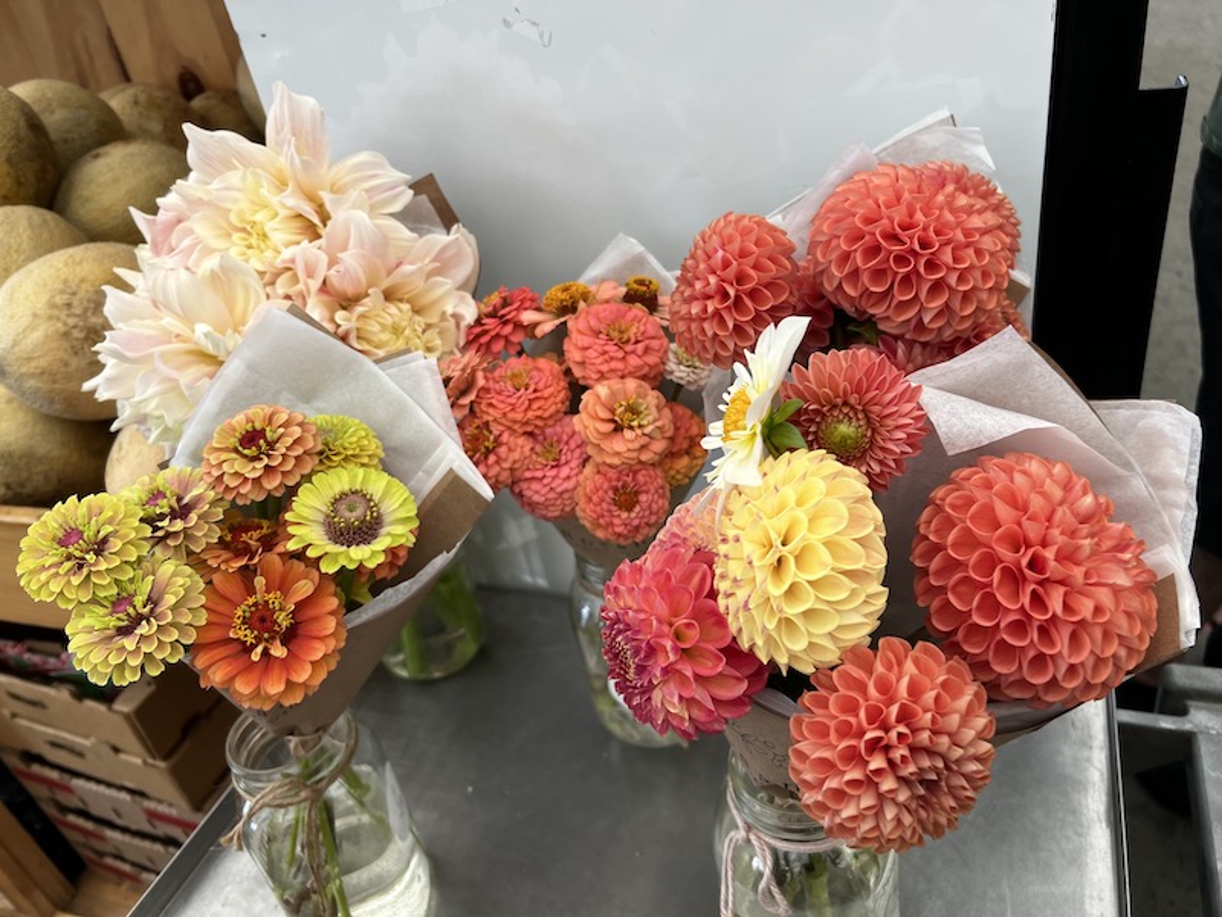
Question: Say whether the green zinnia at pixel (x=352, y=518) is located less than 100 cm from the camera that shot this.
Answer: Yes

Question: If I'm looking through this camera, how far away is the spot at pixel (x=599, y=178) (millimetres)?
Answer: 953 mm

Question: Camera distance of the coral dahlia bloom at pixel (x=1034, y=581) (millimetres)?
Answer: 561 mm

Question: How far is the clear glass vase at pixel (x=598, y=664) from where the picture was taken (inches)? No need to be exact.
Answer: 39 in

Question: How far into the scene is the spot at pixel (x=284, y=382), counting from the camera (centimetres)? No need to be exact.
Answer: 75 cm

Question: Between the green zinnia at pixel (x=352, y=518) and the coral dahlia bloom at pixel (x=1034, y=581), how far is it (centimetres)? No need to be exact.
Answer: 32 cm

